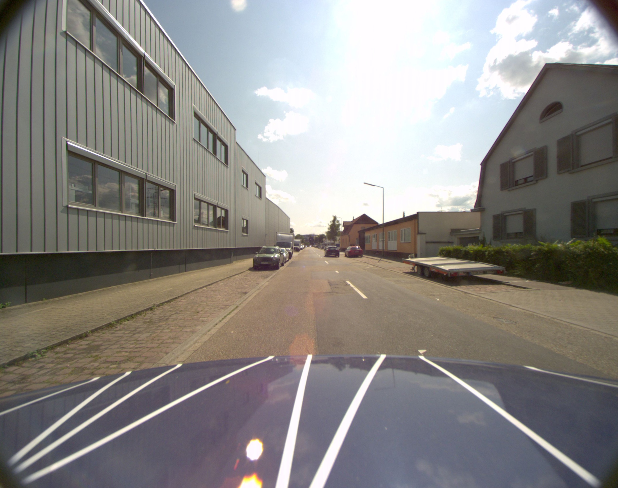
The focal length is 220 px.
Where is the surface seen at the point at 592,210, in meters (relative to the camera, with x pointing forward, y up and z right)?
(9.20, 1.54, 11.98)

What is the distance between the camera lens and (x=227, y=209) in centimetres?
1622

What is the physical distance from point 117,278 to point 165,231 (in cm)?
278

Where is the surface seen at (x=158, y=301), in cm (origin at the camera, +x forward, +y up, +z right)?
(638, -160, -446)

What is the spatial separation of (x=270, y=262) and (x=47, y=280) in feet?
31.1

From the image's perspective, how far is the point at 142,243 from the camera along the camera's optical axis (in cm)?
860

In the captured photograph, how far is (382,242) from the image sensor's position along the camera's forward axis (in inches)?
1093

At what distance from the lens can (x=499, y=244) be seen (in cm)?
1370

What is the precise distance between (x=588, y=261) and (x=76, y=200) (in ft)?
58.0

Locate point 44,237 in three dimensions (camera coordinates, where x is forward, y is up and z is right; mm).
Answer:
(5564, 231, -6819)

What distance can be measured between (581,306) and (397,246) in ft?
53.5

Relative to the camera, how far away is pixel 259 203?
26.9 meters

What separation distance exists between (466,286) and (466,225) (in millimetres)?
12596

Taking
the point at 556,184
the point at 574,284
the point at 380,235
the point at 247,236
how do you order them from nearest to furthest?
the point at 574,284 → the point at 556,184 → the point at 247,236 → the point at 380,235

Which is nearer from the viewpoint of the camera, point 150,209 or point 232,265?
point 150,209

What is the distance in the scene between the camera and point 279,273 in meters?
13.6

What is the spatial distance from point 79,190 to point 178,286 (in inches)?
182

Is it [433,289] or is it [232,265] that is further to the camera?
[232,265]

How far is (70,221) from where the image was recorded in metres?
6.13

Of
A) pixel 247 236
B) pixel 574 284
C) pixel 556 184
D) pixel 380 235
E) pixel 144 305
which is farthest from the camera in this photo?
pixel 380 235

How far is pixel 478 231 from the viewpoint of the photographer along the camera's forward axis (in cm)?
1824

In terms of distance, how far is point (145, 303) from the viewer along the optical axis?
6120 mm

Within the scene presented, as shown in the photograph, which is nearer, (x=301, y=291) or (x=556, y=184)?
(x=301, y=291)
